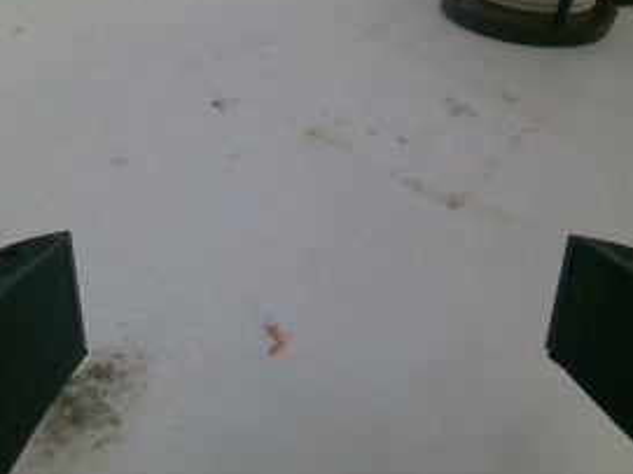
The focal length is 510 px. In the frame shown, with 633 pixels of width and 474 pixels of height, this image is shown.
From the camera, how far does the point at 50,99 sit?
0.24m

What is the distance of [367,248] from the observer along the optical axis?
0.583 ft

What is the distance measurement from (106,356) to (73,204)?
72 mm

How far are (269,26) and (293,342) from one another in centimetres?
23.5

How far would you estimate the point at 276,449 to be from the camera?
0.12 m

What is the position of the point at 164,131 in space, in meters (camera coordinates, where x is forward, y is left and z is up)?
(0.222, 0.068, 0.047)

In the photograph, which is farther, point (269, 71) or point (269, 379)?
point (269, 71)

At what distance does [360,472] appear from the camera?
0.396ft

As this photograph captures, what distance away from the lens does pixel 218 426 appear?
0.12 m

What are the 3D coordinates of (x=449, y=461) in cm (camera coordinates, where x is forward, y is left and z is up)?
(12.5, -3.2, -5.5)

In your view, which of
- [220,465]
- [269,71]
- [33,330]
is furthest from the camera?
[269,71]

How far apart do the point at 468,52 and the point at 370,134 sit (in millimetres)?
115

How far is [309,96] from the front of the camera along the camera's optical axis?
253mm

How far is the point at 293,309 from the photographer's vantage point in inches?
6.11

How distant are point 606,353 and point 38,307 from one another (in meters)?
0.09

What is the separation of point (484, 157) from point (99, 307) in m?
0.17

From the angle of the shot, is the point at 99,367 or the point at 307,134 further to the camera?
the point at 307,134

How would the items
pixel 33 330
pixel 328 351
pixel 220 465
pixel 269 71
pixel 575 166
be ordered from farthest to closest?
pixel 269 71 → pixel 575 166 → pixel 328 351 → pixel 220 465 → pixel 33 330

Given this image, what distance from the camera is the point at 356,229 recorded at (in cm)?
18.5

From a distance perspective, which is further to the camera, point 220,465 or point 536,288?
point 536,288

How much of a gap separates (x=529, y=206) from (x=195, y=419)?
0.15 meters

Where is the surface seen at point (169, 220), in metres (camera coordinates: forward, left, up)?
(0.180, 0.054, 0.006)

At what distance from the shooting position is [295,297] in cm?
15.8
